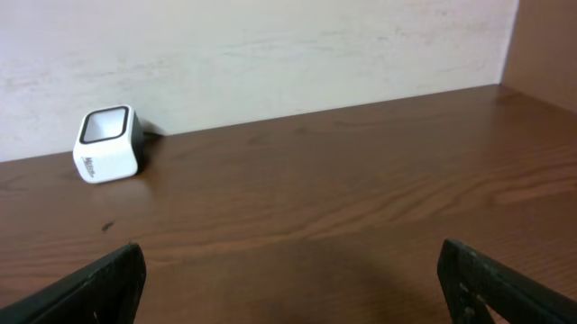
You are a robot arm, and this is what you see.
Determine whether the spot at column 491, row 210 or the spot at column 406, row 103 is closer to the camera.
(a) the spot at column 406, row 103 (b) the spot at column 491, row 210
(b)
The spot at column 272, row 31 — depth?
(a) 12 centimeters (b) 6 centimeters (c) 52 centimeters (d) 25 centimeters
(c)
I'd like the distance from the camera to the spot at column 411, row 50.
(a) 297 centimeters (b) 99 centimeters (c) 171 centimeters (d) 57 centimeters
(d)
i need the depth for the spot at column 367, row 57
(a) 57 centimeters (b) 27 centimeters
(a)
